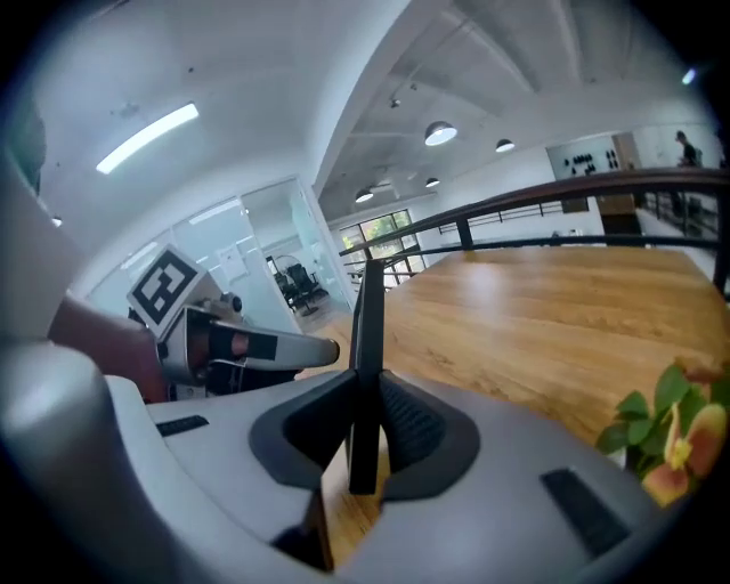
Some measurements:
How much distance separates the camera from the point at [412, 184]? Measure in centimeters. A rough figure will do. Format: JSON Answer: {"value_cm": 513}
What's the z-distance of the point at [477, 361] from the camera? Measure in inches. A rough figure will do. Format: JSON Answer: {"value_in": 9}
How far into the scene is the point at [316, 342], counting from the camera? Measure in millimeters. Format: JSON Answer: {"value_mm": 137}
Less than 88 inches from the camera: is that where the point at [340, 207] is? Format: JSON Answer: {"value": false}
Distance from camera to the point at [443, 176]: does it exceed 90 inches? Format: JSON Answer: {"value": true}
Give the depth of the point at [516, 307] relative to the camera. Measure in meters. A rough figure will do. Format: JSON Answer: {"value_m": 0.29}
